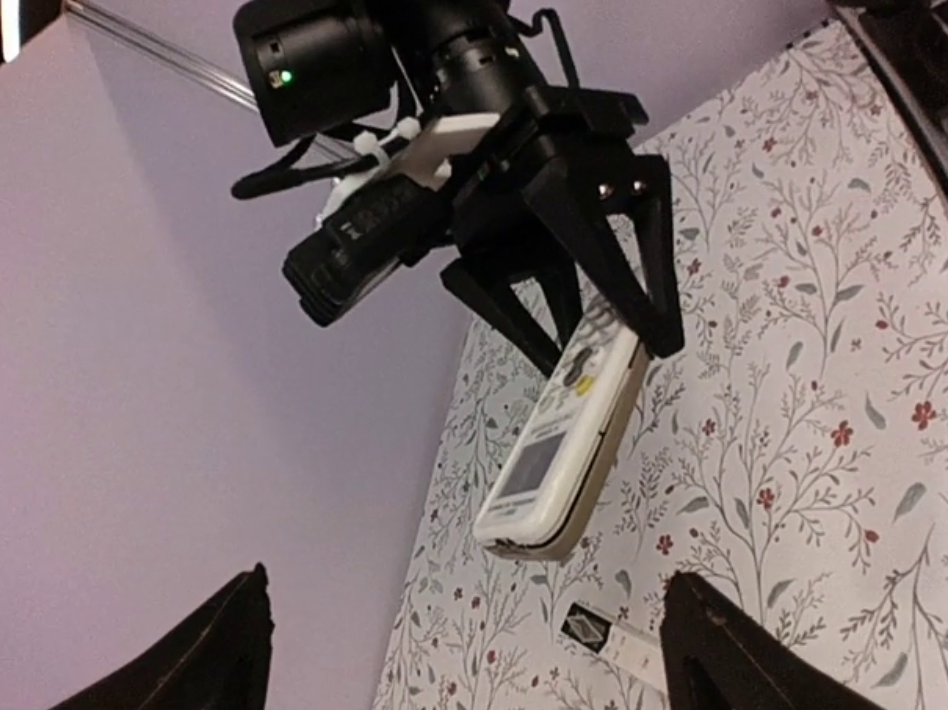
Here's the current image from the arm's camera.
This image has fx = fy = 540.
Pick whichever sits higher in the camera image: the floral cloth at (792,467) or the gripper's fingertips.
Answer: The floral cloth at (792,467).
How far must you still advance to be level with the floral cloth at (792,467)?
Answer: About 19.6cm.
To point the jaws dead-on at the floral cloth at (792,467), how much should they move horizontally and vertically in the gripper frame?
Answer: Right by 23.7cm; down by 14.3cm.
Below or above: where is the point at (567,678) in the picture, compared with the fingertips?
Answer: Below.
